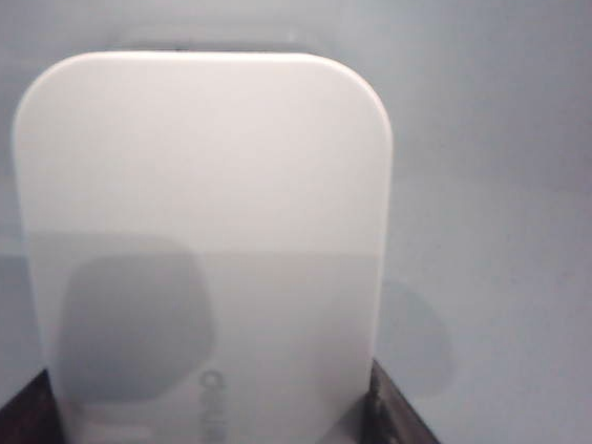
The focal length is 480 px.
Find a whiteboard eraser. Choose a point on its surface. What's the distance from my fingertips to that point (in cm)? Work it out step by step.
Where the fingertips would meet: at (217, 376), depth ≈ 9.6 cm
Whiteboard eraser: at (205, 245), depth ≈ 8.3 cm
Forward = object depth - fingertip depth = 8.3 - 9.6 = -1.3 cm
Right of the fingertips ≈ -0.1 cm
Down from the fingertips ≈ -2.8 cm
Distance = √(forward² + right² + down²) = √((-1.3)² + (-0.1)² + (-2.8)²) = 3.1 cm
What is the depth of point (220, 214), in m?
0.08
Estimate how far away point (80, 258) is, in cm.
8.2
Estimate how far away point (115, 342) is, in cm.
8.7
